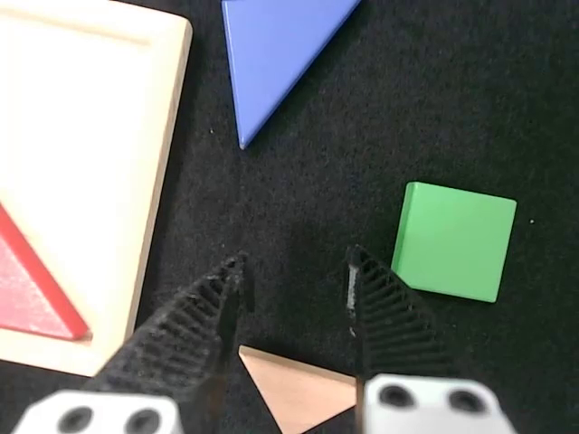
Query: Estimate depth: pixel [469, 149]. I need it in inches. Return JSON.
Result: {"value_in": 5.7}
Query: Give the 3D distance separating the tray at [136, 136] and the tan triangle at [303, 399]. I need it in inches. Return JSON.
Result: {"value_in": 4.2}
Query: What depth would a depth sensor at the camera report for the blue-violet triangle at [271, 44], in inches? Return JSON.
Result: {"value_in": 5.3}
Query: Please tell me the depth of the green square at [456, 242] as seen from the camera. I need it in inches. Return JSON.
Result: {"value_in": 5.4}
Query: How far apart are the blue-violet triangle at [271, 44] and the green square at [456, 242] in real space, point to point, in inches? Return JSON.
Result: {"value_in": 3.5}
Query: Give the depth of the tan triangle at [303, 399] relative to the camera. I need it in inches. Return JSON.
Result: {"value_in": 5.6}
